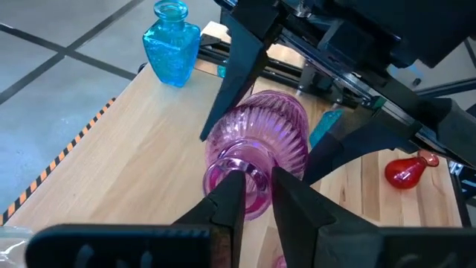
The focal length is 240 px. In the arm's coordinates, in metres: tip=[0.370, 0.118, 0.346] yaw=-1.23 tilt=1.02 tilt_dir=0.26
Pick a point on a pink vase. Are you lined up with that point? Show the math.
Pink vase: pixel (256, 140)
Going straight down, the gripper lands at: (261, 178)
Gap right in the picture ≈ -0.001 m
Gap up in the picture ≈ 0.021 m
Picture right, in the arm's axes = (cos(yaw), sin(yaw)) = (cos(-1.23), sin(-1.23)) = (0.334, -0.942)
Picture up, in the arm's axes = (-sin(yaw), cos(yaw)) = (0.942, 0.334)
Move = gap right · picture right + gap up · picture up = -0.001 · (0.334, -0.942) + 0.021 · (0.942, 0.334) = (0.019, 0.008) m
Target = tip + move = (0.370, 0.118) + (0.019, 0.008) = (0.389, 0.126) m
Length of the move = √(0.019² + 0.008²) = 0.021 m
Lined up (within 0.02 m)? 0.021 ≥ 0.02, so no
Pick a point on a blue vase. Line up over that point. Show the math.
Blue vase: pixel (171, 38)
Going straight down, the gripper lands at: (261, 178)
Gap right in the picture ≈ -0.098 m
Gap up in the picture ≈ 0.272 m
Picture right, in the arm's axes = (cos(yaw), sin(yaw)) = (cos(-1.23), sin(-1.23)) = (0.334, -0.942)
Picture up, in the arm's axes = (-sin(yaw), cos(yaw)) = (0.942, 0.334)
Move = gap right · picture right + gap up · picture up = -0.098 · (0.334, -0.942) + 0.272 · (0.942, 0.334) = (0.223, 0.183) m
Target = tip + move = (0.370, 0.118) + (0.223, 0.183) = (0.593, 0.301) m
Length of the move = √(0.223² + 0.183²) = 0.288 m
Lined up before moving (within 0.02 m)? 0.288 ≥ 0.02, so no
